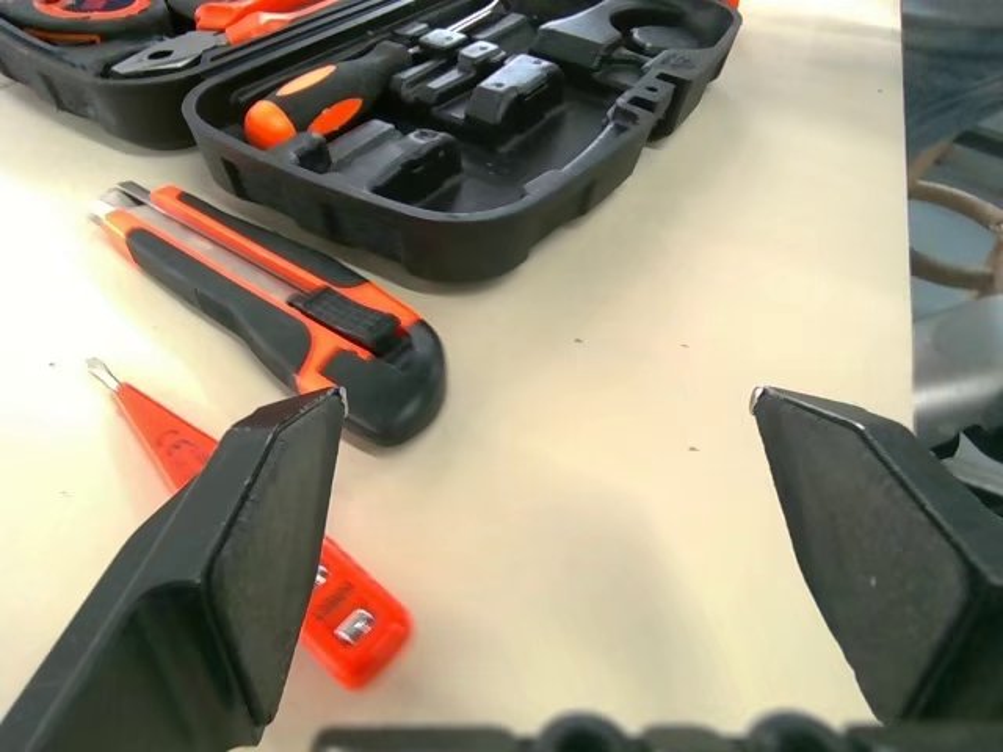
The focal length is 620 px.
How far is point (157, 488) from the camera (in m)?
0.140
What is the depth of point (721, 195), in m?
0.239
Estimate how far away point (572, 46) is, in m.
0.272
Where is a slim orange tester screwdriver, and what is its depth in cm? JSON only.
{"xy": [356, 625], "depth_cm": 11.3}
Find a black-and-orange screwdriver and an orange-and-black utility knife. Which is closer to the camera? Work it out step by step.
Black-and-orange screwdriver: at (322, 101), depth ≈ 22.6 cm
Orange-and-black utility knife: at (322, 328), depth ≈ 16.3 cm
Compare the depths: 16.3 < 22.6
Closer: orange-and-black utility knife
